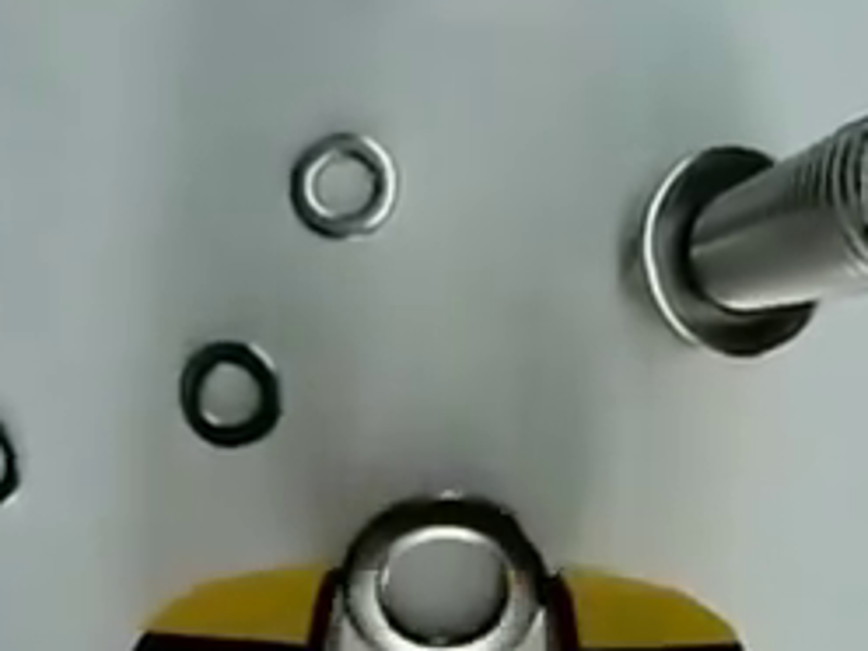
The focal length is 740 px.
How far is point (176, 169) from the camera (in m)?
0.13
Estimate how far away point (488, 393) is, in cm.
12.7
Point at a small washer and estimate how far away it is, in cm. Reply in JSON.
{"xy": [344, 148], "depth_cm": 13.3}
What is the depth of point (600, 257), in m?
0.13
